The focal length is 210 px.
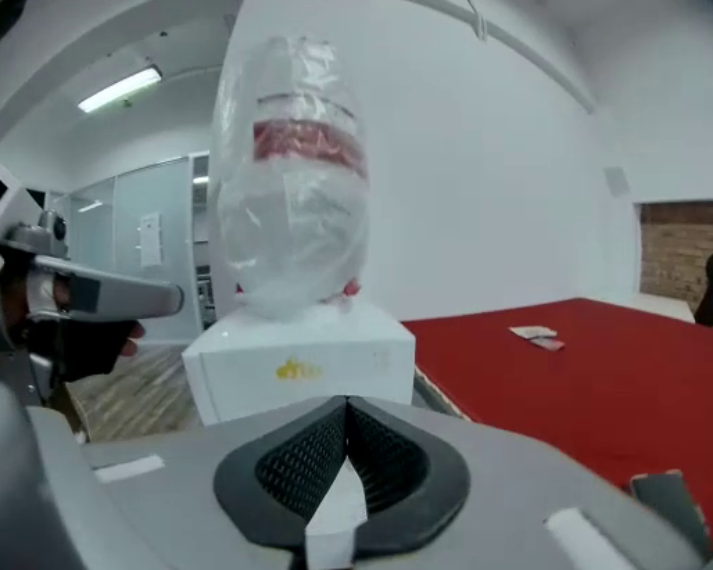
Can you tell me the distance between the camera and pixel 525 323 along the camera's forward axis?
0.50 metres

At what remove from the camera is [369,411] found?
9.1 centimetres

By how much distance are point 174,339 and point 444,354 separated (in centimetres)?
320.3

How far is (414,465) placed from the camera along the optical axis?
6.1cm

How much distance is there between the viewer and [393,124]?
0.52 m

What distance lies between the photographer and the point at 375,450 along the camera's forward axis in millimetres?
81

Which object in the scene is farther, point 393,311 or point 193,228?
point 193,228

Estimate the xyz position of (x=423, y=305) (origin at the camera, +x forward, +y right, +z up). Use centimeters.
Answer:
(62.0, 20.5, -6.3)

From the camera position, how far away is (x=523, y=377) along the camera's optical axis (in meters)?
0.26

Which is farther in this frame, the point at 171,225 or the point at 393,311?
the point at 171,225

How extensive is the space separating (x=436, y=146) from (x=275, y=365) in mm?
707

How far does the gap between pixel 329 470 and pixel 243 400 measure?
193 millimetres

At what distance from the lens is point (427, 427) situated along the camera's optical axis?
7.4 centimetres

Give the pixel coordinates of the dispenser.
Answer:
(300, 362)

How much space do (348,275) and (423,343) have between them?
0.792 ft

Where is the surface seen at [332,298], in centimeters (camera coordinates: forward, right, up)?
(30.6, -3.6, -2.0)

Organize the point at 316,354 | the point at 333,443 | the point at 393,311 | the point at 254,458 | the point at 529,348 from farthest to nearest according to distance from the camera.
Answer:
1. the point at 393,311
2. the point at 529,348
3. the point at 316,354
4. the point at 333,443
5. the point at 254,458

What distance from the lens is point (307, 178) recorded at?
0.769ft
